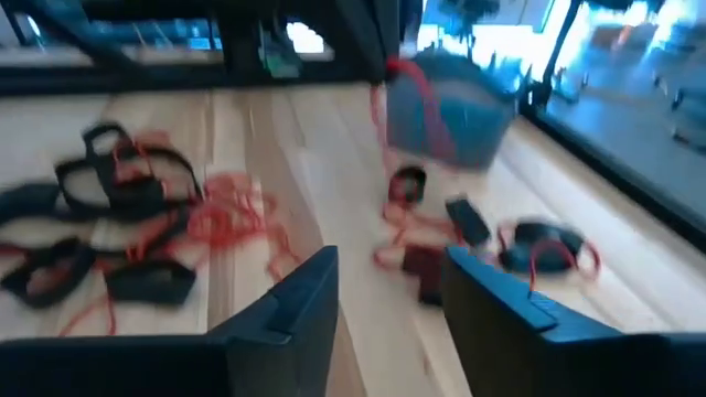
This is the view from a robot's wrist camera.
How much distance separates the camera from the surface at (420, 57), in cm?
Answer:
It's roughly 47.2 cm from the lens.
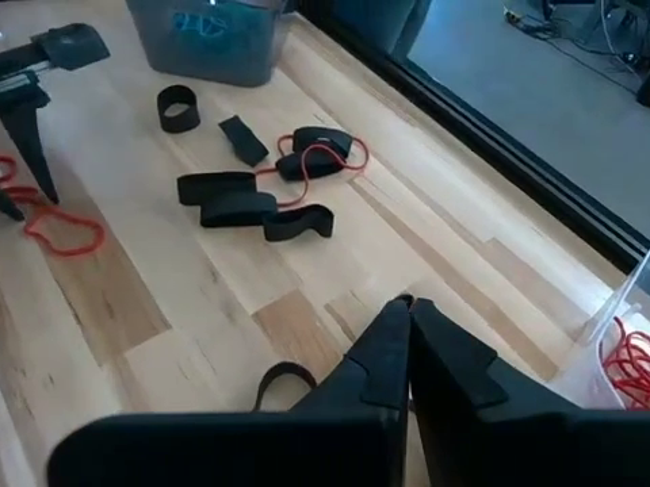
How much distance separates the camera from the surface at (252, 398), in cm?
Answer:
It's roughly 26.1 cm from the lens.
